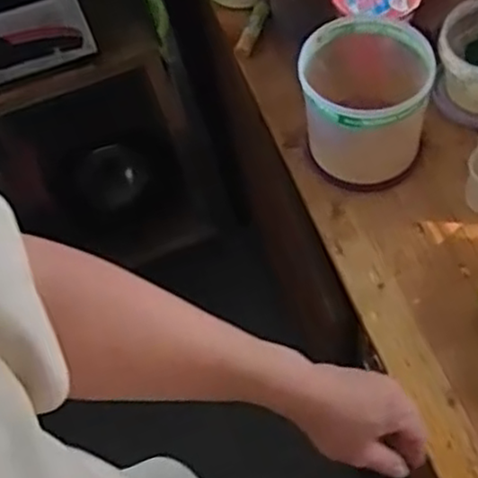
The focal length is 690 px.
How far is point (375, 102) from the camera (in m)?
0.727
